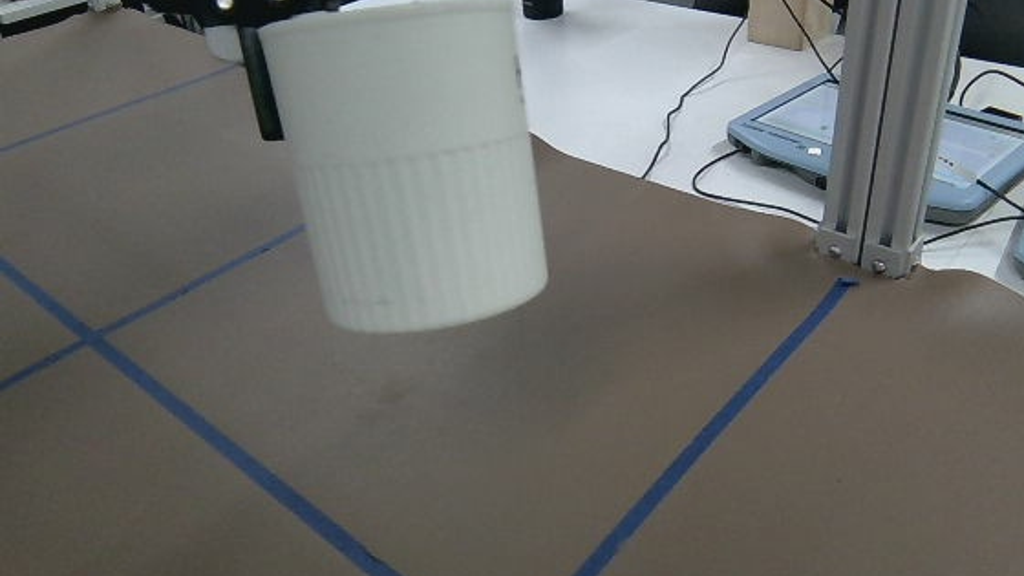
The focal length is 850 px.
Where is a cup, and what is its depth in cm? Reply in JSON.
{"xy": [399, 103], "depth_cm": 27.9}
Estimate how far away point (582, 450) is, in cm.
48.1
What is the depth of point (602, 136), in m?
1.059
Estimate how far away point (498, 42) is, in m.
0.294
